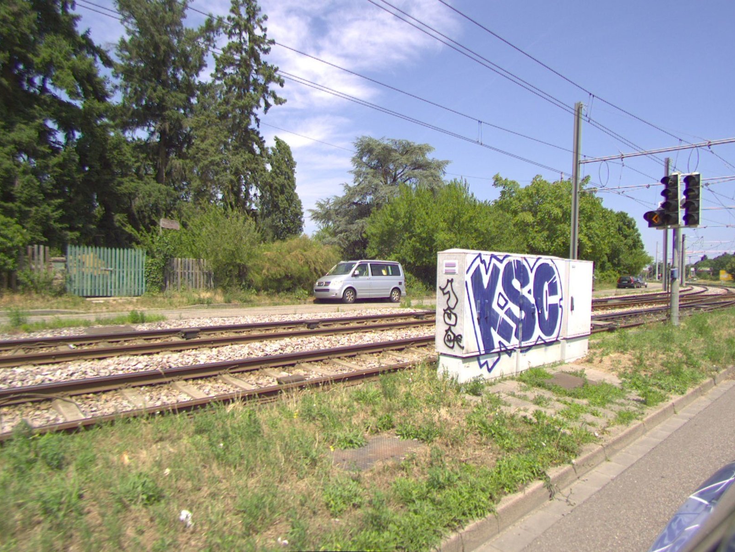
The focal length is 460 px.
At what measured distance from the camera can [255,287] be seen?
19.9 meters

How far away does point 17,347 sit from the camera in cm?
724

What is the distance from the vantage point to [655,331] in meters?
9.10

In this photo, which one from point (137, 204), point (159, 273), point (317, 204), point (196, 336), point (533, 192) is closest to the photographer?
point (196, 336)

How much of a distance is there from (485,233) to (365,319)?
1851cm

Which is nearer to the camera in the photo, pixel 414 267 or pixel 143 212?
pixel 143 212

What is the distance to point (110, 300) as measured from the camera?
1661cm

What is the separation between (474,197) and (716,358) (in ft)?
73.6

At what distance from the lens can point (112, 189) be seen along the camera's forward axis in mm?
22012

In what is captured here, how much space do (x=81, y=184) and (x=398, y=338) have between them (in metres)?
19.6

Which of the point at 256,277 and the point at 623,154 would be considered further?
the point at 623,154

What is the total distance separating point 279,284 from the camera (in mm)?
20556

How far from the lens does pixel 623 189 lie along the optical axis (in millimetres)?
24934

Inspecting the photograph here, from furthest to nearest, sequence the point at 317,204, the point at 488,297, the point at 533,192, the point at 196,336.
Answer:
the point at 317,204, the point at 533,192, the point at 196,336, the point at 488,297

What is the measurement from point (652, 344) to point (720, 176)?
19030 mm

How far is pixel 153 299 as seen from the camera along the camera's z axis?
56.3 feet

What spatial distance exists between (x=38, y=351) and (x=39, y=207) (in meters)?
13.3

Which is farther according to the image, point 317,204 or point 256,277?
point 317,204

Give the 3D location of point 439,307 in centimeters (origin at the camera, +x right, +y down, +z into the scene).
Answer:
(79, 33, 508)

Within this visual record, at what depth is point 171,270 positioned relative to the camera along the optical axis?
18283mm

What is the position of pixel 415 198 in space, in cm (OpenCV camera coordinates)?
(288, -459, 2816)

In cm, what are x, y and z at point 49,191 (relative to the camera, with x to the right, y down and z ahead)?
(-1362, -349, 1869)

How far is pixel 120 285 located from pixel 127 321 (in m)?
8.32
